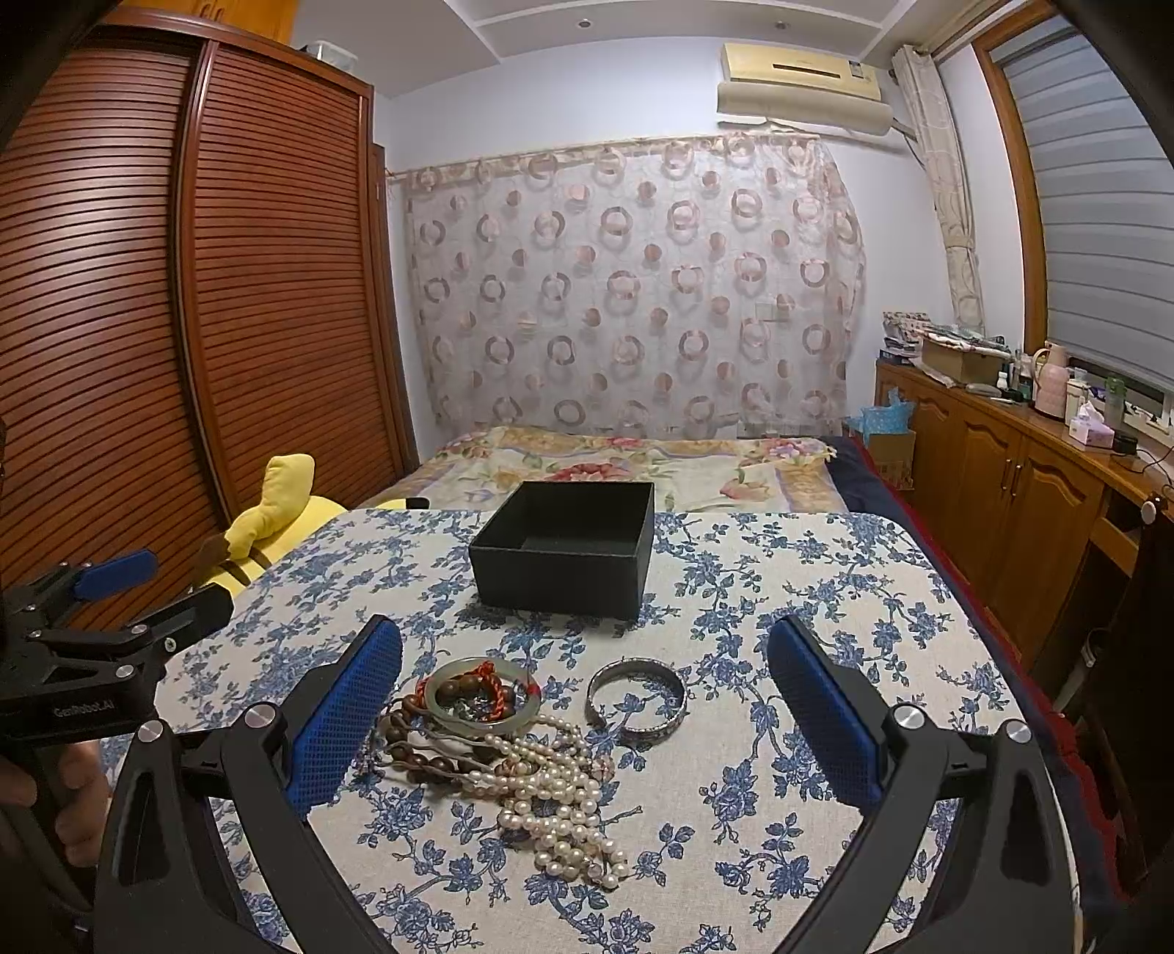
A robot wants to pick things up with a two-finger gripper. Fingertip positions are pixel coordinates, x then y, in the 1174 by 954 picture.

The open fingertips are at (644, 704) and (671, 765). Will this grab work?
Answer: Yes

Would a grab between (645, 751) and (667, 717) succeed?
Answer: No

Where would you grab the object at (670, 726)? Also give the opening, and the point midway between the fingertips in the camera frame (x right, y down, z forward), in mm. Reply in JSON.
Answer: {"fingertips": [[649, 716], [665, 752]], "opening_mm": 28, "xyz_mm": [40, 134, 227]}

